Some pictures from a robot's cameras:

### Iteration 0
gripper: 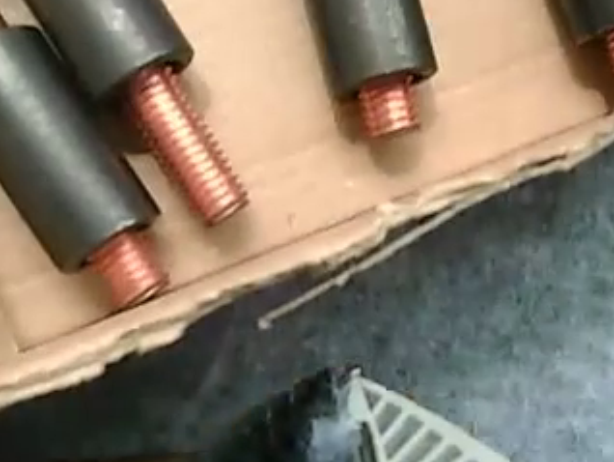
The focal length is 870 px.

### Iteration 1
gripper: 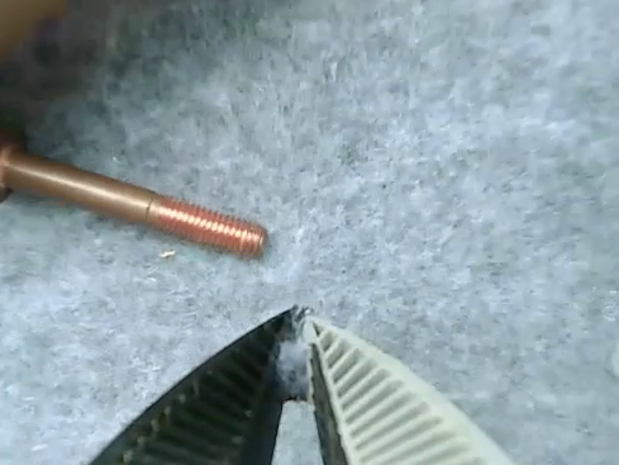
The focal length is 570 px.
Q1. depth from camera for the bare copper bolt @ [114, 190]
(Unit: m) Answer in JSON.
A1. {"result_m": 0.147}

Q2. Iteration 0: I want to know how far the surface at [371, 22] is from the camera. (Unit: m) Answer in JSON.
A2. {"result_m": 0.138}

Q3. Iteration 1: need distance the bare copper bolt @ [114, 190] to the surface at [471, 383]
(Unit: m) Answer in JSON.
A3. {"result_m": 0.113}

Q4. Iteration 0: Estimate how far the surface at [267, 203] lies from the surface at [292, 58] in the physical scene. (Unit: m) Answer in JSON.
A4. {"result_m": 0.026}

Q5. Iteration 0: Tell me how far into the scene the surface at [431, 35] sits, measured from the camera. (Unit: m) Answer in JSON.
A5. {"result_m": 0.155}

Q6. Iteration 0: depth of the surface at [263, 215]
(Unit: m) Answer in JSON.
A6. {"result_m": 0.151}

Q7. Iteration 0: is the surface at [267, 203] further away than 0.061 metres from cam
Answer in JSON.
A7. {"result": true}

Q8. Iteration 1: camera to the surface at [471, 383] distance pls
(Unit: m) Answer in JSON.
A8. {"result_m": 0.166}

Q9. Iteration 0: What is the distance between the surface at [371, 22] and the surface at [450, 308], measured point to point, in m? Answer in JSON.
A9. {"result_m": 0.051}

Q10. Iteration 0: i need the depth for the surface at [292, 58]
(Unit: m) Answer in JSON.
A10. {"result_m": 0.153}

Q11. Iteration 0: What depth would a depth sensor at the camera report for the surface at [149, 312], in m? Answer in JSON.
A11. {"result_m": 0.117}

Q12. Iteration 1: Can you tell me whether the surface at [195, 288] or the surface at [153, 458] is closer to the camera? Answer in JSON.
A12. {"result": "surface at [153, 458]"}

